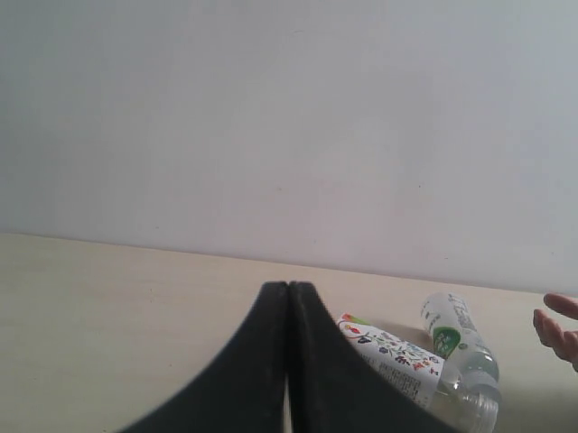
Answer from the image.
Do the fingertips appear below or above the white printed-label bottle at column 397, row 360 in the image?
above
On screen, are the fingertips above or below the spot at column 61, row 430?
above
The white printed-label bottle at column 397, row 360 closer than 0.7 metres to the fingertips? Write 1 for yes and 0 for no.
1
